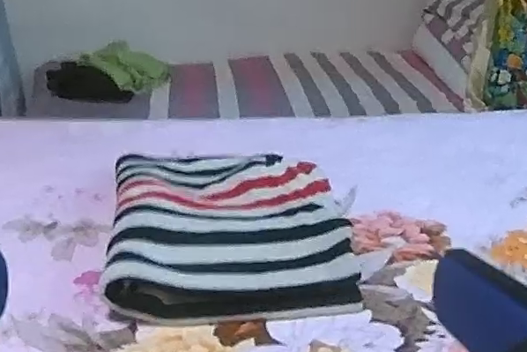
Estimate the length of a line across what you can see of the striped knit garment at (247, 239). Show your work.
True span ≈ 22.9 cm
Opposite edges: (111, 238), (351, 240)
Span in pixels = sqrt((351 - 111)^2 + (240 - 238)^2) = 240 px
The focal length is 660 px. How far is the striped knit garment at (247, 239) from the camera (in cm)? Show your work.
Depth = focal length * true span / span in pixels = 660 * 22.9 / 240 = 63.0 cm
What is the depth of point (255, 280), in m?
0.575
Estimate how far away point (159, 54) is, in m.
2.391
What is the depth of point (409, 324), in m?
0.514
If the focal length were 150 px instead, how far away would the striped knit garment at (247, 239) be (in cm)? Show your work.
Depth = focal length * true span / span in pixels = 150 * 22.9 / 240 = 14.3 cm
